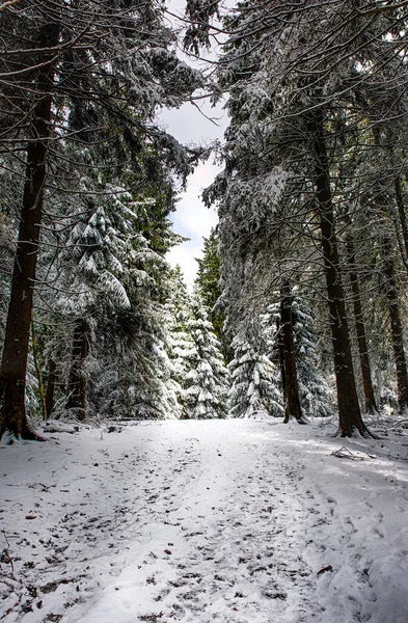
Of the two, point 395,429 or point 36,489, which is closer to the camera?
point 36,489

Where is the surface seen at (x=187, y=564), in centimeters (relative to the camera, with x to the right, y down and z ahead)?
(-15, 223, 293)

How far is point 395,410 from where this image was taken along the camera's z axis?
2188 cm

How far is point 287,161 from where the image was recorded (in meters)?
7.84

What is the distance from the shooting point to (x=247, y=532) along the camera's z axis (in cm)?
351

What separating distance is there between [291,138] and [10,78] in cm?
608

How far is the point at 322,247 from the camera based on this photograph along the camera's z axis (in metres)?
8.62

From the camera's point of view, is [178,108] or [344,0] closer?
[344,0]

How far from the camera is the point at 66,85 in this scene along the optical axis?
664 cm

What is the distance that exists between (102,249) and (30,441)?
6985mm

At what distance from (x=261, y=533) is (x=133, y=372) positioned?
10463 millimetres

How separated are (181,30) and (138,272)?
8.68 m

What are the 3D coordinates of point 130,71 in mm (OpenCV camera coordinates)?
(-1217, -3969, 5477)

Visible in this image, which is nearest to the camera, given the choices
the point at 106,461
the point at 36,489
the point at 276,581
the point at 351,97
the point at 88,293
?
the point at 276,581

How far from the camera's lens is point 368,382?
38.4 feet

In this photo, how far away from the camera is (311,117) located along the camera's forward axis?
7.73 m

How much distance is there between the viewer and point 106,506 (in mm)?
4258

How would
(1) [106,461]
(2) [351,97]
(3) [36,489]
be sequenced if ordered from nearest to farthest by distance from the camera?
(3) [36,489]
(1) [106,461]
(2) [351,97]

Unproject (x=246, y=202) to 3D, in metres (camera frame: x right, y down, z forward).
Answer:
(1.03, -2.63, 8.05)

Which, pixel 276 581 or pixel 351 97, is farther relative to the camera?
pixel 351 97

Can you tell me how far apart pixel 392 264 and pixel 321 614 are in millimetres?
11394

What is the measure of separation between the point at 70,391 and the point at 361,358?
33.1 feet

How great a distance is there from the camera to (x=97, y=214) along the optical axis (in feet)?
35.3
